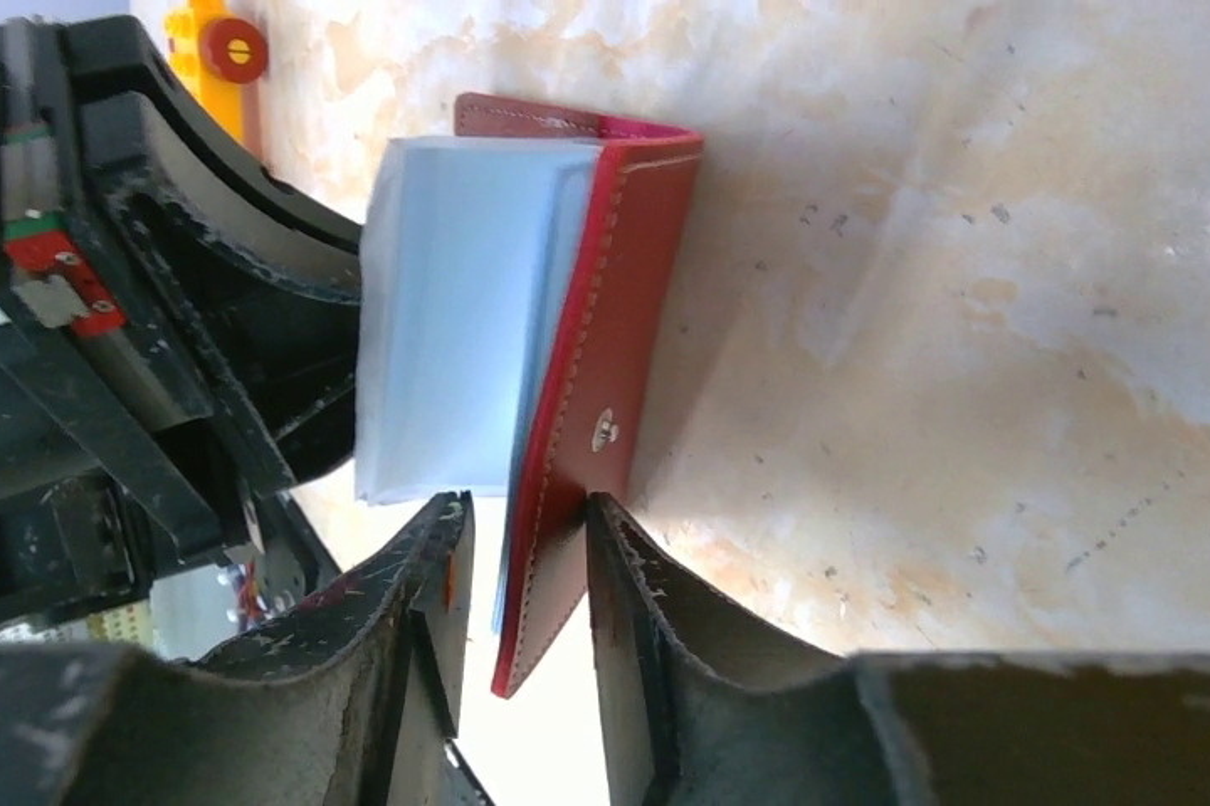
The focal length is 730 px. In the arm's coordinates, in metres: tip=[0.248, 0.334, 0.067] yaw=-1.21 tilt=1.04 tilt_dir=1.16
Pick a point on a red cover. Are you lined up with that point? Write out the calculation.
Red cover: pixel (594, 387)
Spot straight below the gripper: (689, 461)
Gap right in the image ~ 0.008 m, ignoring height (the point only appears left of the landing spot because of the viewpoint)
Gap up in the image ~ 0.025 m
Image right, in the arm's axes = (cos(yaw), sin(yaw)) = (cos(-1.21), sin(-1.21)) = (0.353, -0.936)
Image up, in the arm's axes = (-sin(yaw), cos(yaw)) = (0.936, 0.353)
Move = gap right * image right + gap up * image up = 0.008 * (0.353, -0.936) + 0.025 * (0.936, 0.353) = (0.026, 0.001) m
Goal = tip + move = (0.248, 0.334) + (0.026, 0.001) = (0.274, 0.335) m
Length of the move = sqrt(0.026**2 + 0.001**2) = 0.026 m
Lined up (within 0.02 m)? 0.026 >= 0.02, so no
